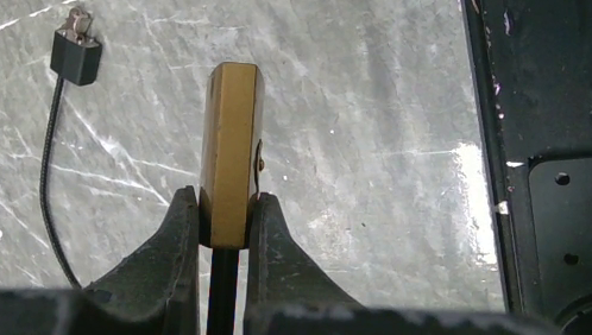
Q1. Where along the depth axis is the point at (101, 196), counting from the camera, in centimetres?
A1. 40

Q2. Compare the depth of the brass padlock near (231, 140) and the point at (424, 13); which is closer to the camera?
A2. brass padlock near (231, 140)

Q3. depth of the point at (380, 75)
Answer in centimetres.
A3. 29

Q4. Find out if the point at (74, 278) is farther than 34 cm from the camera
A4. Yes

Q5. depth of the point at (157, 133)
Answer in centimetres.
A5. 36

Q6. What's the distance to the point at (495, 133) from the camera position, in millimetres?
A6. 270

